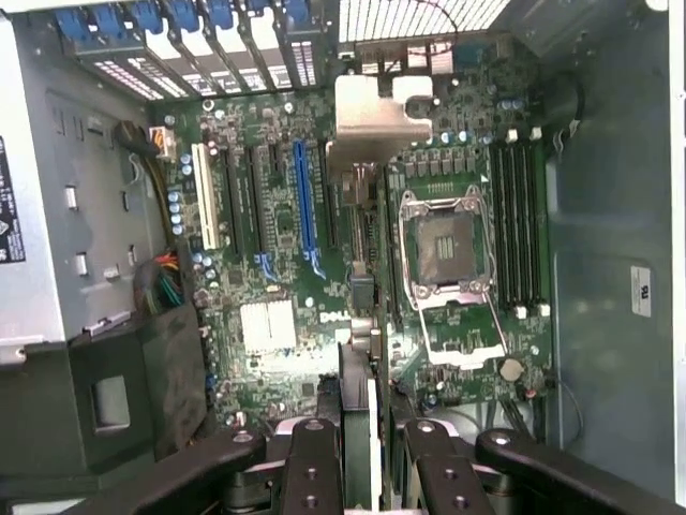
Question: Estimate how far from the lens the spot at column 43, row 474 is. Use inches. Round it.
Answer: 9 in

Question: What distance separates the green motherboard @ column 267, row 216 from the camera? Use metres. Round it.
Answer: 0.36 m

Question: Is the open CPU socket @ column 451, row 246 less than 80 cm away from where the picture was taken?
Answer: yes

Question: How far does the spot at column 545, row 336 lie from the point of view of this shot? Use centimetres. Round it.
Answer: 37 cm

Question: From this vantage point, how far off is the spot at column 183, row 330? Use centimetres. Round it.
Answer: 32 cm

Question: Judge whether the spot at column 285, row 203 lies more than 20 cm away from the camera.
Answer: yes

